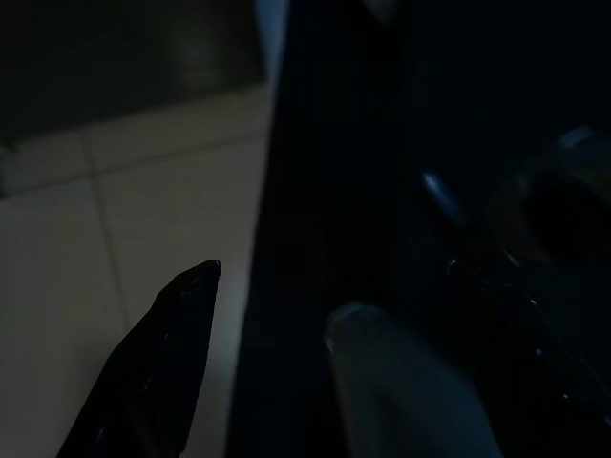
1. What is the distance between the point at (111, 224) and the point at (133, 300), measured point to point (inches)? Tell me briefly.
Taking depth into account, the point at (111, 224) and the point at (133, 300) are 5.6 in apart.
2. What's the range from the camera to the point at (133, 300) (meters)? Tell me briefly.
The range from the camera to the point at (133, 300) is 0.666 m.
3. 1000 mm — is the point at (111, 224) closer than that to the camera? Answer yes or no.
yes
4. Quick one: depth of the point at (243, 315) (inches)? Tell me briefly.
In camera coordinates, the point at (243, 315) has a depth of 26.3 in.
